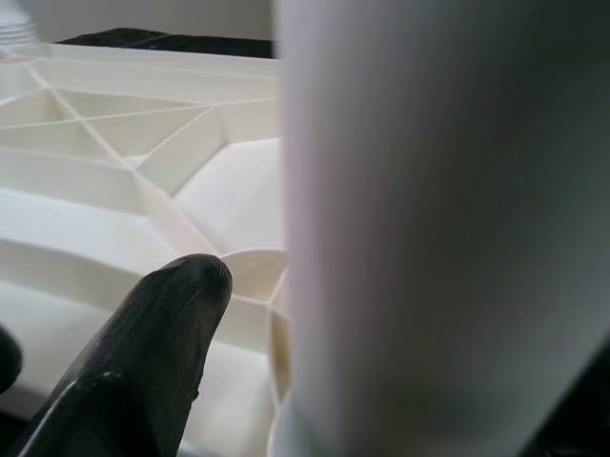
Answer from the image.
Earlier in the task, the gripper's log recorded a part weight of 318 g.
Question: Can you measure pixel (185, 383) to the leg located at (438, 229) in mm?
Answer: 52 mm

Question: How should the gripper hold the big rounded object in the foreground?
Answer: Close around its sides, gently but firmly.

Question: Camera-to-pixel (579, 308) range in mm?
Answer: 60 mm

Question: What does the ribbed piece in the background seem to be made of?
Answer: Molded plastic, it seems.

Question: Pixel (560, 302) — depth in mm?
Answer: 58 mm

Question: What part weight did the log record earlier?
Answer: 318 g

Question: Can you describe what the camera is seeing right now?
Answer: A large, smooth white cylinder fills the right side of the view, very close to the camera. Behind it is a pale, flat piece with raised ribs crossing its surface, and a ridged white part shows at the top left. Black gripper fingers reach in from the lower left.

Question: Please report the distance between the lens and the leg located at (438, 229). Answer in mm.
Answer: 59 mm

